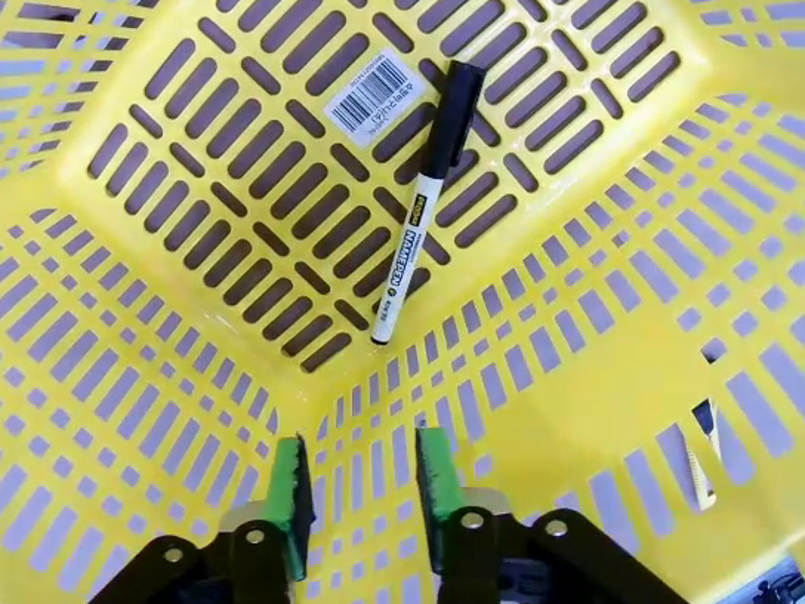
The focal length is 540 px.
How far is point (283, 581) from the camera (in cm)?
8.7
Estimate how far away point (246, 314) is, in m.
0.275
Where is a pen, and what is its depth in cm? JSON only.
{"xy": [465, 79], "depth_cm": 19.7}
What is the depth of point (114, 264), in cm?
25.1
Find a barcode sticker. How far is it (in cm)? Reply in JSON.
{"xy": [382, 91], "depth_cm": 21.5}
